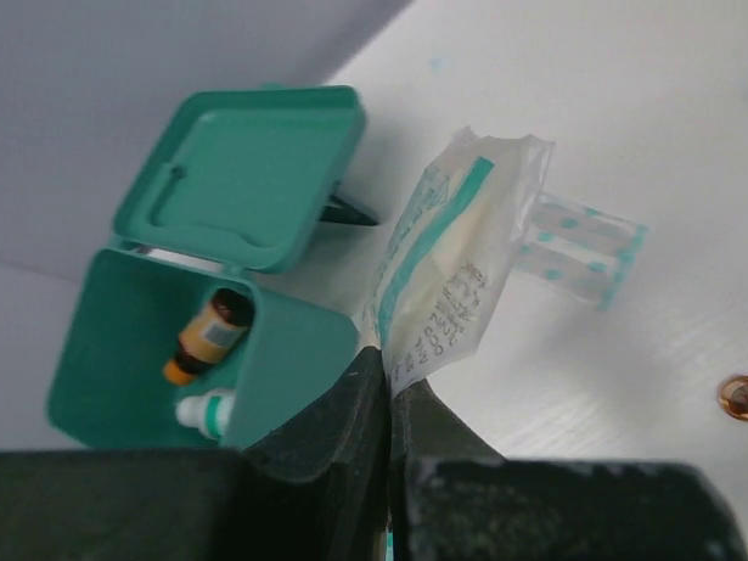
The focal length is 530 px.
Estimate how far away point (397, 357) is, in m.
0.12
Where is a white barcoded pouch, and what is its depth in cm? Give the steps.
Pixel: (461, 228)
Edge pixels: (391, 391), (500, 138)
Size in the image = √((500 − 391)² + (391 − 138)²) = 275 px
Actual size ≈ 6.3 cm
Depth = focal length × actual size / size in the image = 530 × 6.3 / 275 = 12.1 cm
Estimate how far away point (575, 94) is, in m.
0.40
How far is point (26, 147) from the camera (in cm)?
47.1
